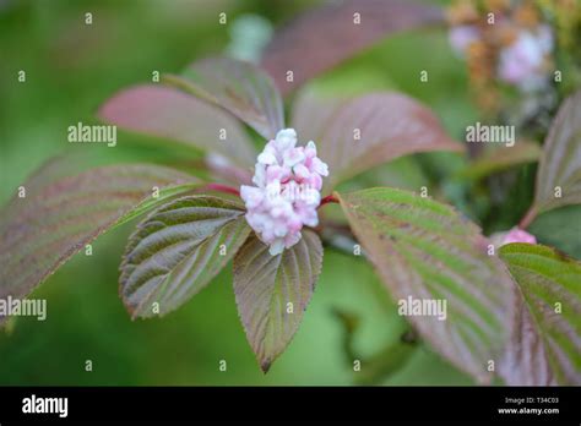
Q1. Is the point at (250,113) out past 800 mm from the camera?
A1. Nope

Q2. Checking: how far is the green leaf near (436,272) from my camera right now?
A2. About 352 mm

Q3. Give an estimate of the distance between the green leaf near (436,272) and the pink flower cluster near (284,191).
A3. About 56 mm

Q4. Which one is deeper in the image, the point at (186,247) or the reddish purple leaf near (368,131)?
A4. The reddish purple leaf near (368,131)

Q5. how far away is the pink flower cluster near (284,191) from the camera in this shot
A5. About 372 mm

Q6. How far from the camera would you say the reddish stem near (221,189) is?
A6. About 411 mm

Q7. Estimate the distance from the camera to the point at (291,170).
A7. About 375 mm

